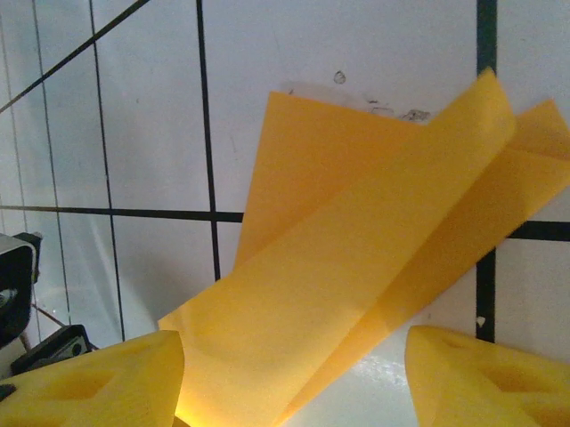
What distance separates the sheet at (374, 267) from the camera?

approx. 9.2 cm

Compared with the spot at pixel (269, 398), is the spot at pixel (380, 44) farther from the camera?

nope

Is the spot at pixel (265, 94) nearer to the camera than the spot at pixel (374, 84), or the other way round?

the spot at pixel (374, 84)

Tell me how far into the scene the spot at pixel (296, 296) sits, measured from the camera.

approx. 10.6 cm

